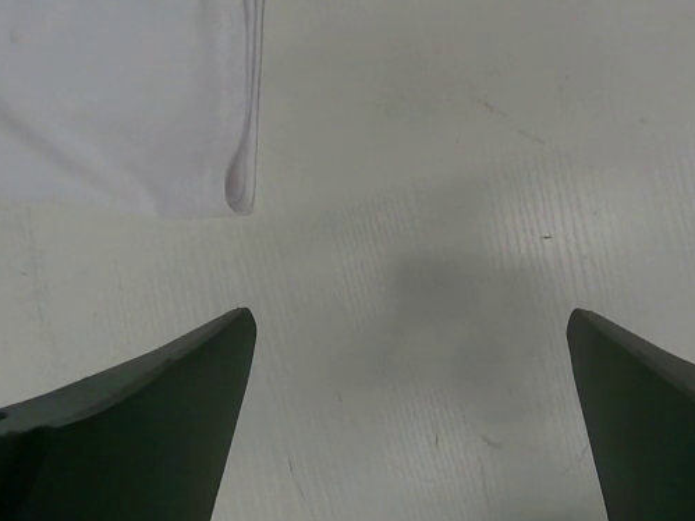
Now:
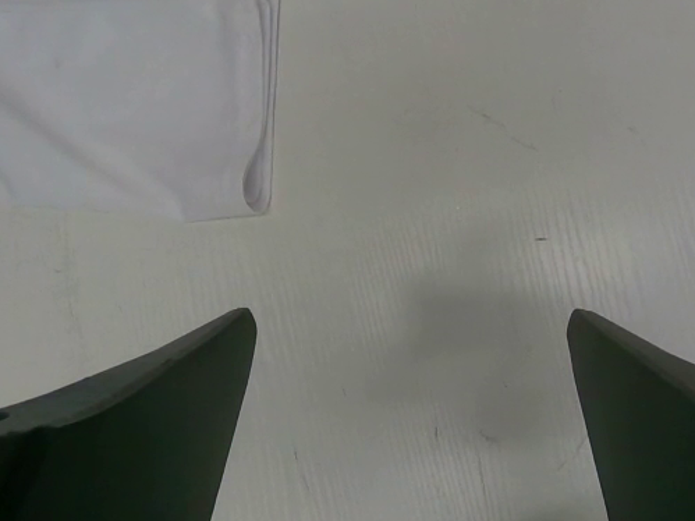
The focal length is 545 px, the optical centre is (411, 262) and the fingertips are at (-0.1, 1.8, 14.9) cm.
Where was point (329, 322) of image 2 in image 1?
[322, 326]
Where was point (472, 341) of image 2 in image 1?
[474, 344]
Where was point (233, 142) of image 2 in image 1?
[213, 135]
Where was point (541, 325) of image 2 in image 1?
[545, 326]
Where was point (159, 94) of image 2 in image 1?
[131, 79]
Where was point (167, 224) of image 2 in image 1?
[144, 223]
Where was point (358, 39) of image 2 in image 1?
[349, 18]
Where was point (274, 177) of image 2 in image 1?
[258, 171]
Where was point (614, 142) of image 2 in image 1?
[622, 132]
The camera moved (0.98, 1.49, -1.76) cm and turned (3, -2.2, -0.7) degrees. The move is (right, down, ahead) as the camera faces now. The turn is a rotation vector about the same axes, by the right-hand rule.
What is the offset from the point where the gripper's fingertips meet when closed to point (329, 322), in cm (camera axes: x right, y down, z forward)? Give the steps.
In image 1: (322, 326)
Lens distortion: small
Corrected for the turn = (322, 326) rotated by (-3, 2.2, 0.7) degrees = (342, 354)
Shift in y = 354 - 322 = 32 px
Pixels from centre = 354 - 262 = 92 px
Depth = (focal length * move down - pixels from centre * move ahead) / shift = (545 * 1.49 - 92 * (-1.76)) / 32 = (812.05 - (-161.92)) / 32 = 973.97 / 32 = 30.4 cm
Right of the camera = (x - centre x) * depth / focal length = (329 - 411) * 30.4 / 545 = -4.6 cm
Down from the camera = (y - centre y) * depth / focal length = (322 - 262) * 30.4 / 545 = 3.3 cm
Offset = (right, down, depth) - fingertips = (-4.6, 3.3, 30.4) - (-0.1, 1.8, 14.9) = (-4.5, 1.5, 15.5) cm
Would the fingertips close on that exact spot? no
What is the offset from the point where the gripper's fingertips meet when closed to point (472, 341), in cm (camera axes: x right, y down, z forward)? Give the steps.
In image 1: (474, 344)
Lens distortion: small
Corrected for the turn = (474, 344) rotated by (-3, 2.2, 0.7) degrees = (495, 375)
Shift in y = 375 - 341 = 34 px
Pixels from centre = 375 - 262 = 113 px
Depth = (focal length * move down - pixels from centre * move ahead) / shift = (545 * 1.49 - 113 * (-1.76)) / 34 = (812.05 - (-198.88)) / 34 = 1010.93 / 34 = 29.7 cm
Right of the camera = (x - centre x) * depth / focal length = (472 - 411) * 29.7 / 545 = 3.3 cm
Down from the camera = (y - centre y) * depth / focal length = (341 - 262) * 29.7 / 545 = 4.3 cm
Offset = (right, down, depth) - fingertips = (3.3, 4.3, 29.7) - (-0.1, 1.8, 14.9) = (3.4, 2.5, 14.8) cm
Would the fingertips close on that exact spot? no
